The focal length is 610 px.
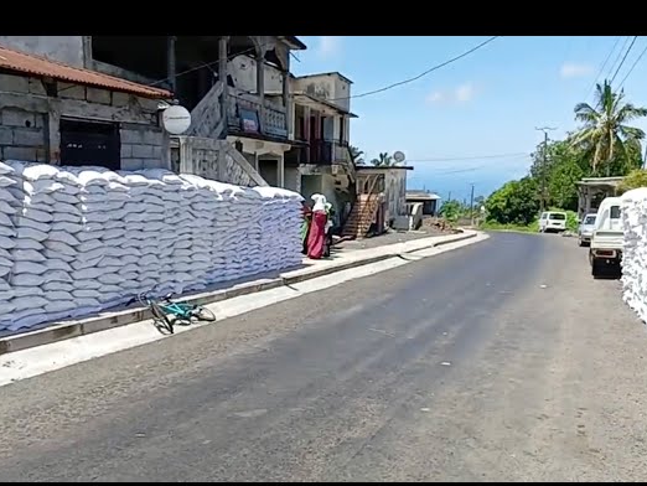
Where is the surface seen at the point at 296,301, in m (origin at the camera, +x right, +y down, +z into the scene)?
(-0.47, 1.05, 10.88)

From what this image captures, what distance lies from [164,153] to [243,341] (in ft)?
22.7

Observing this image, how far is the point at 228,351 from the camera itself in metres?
7.15

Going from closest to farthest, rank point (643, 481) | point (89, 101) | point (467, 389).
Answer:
point (643, 481) → point (467, 389) → point (89, 101)

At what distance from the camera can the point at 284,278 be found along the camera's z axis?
42.4 feet

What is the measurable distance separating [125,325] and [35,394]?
2.90 m

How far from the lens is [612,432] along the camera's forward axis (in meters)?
4.74

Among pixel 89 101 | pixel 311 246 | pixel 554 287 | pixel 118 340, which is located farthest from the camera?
pixel 311 246

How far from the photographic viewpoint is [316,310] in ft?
32.8

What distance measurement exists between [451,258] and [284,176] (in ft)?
29.5

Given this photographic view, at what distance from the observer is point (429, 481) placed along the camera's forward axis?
383 cm

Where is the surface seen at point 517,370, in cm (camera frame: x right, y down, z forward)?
(208, 136, 655)

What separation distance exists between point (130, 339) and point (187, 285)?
2.87 metres

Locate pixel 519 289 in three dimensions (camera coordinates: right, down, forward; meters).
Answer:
(4.15, 0.98, 12.95)

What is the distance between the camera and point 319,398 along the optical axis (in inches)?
215

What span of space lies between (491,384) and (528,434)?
4.39 ft

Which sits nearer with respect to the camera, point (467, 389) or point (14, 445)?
point (14, 445)

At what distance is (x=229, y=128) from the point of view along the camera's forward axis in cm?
1829

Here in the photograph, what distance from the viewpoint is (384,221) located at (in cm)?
3268

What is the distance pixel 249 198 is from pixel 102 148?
2.99 m

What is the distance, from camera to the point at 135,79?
16.9m

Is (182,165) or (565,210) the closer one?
(182,165)

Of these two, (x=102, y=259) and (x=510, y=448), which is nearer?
(x=510, y=448)
